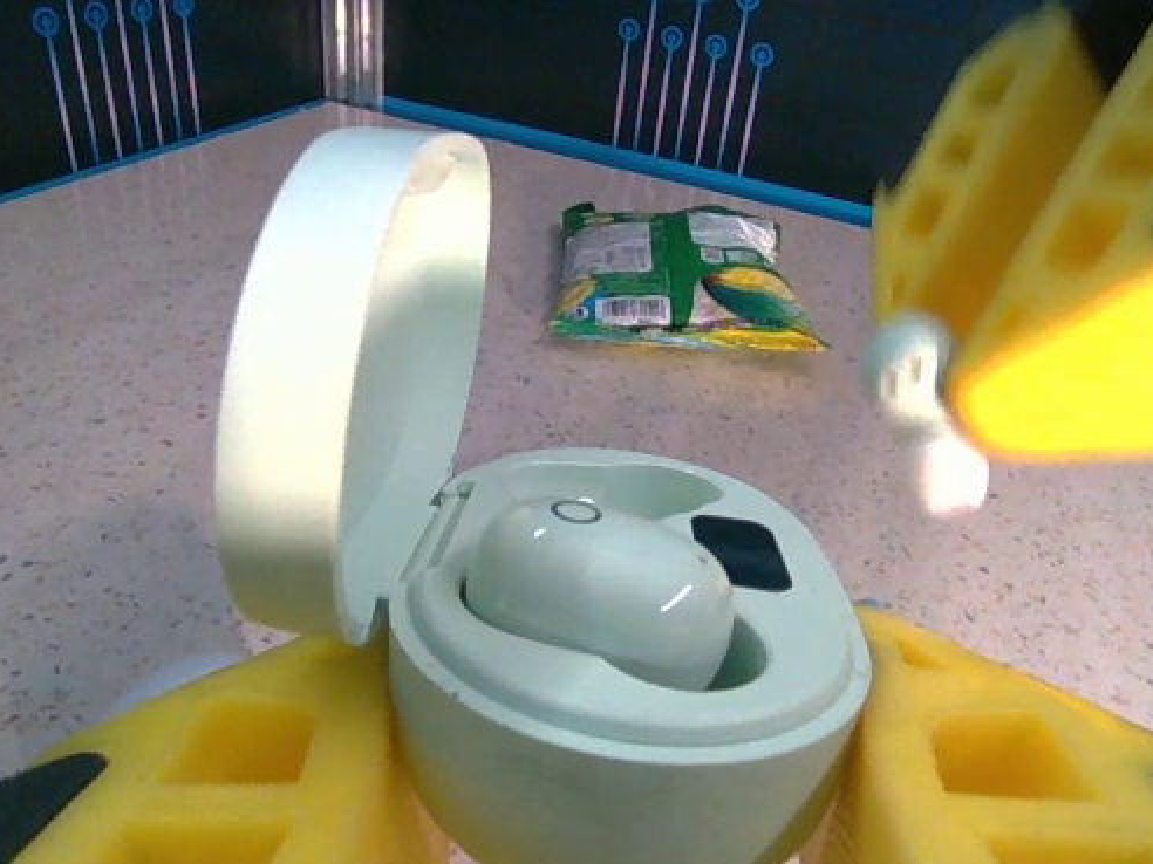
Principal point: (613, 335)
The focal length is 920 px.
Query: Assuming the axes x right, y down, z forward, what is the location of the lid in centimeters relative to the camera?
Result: (-1.5, -0.2, 5.4)
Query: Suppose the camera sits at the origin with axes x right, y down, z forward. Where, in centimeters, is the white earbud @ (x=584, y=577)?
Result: (-0.2, 1.7, 6.5)
